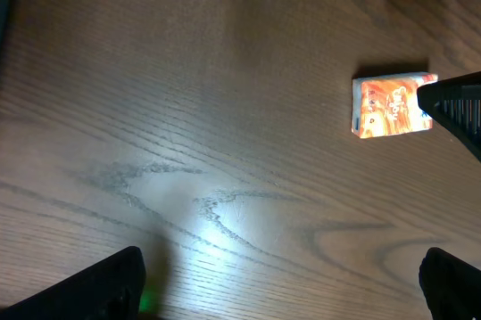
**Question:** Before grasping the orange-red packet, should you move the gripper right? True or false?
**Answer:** True

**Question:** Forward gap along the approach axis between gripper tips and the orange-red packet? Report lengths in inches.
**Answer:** 7.2

